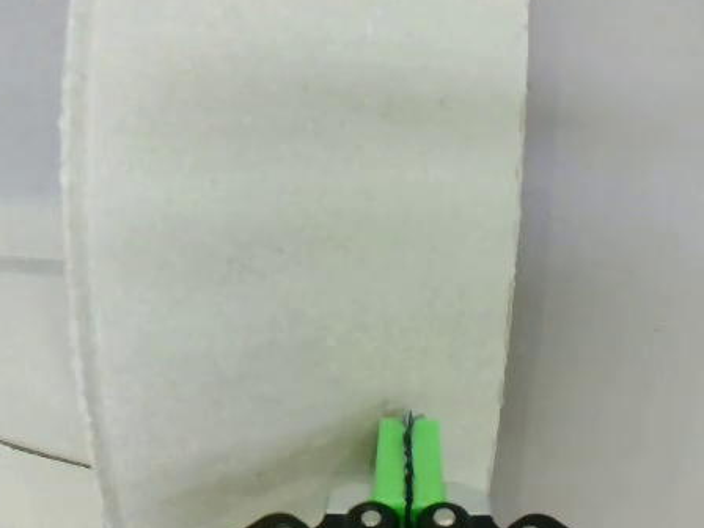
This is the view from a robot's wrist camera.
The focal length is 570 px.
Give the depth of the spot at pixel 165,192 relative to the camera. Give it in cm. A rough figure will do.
About 11 centimeters

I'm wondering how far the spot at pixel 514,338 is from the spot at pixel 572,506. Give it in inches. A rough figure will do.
About 3 inches

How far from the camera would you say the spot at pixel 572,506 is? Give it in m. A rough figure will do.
About 0.21 meters

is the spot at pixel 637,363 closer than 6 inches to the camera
No

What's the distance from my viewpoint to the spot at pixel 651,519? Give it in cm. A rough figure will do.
About 20 centimeters

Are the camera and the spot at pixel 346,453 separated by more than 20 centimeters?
No

